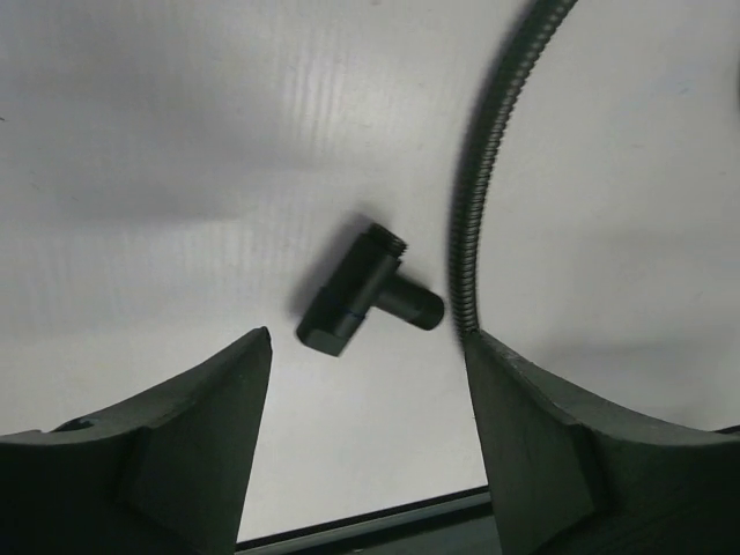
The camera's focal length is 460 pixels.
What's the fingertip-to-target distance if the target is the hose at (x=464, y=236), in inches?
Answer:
About 4.0 inches
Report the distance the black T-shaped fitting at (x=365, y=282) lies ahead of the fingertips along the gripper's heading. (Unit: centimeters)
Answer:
About 4.9 centimeters
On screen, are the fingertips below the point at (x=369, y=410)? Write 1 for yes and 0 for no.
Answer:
0
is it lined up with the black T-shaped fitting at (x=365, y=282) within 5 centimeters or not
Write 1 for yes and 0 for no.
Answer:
1
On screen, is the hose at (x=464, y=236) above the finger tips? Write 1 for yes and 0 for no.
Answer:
1
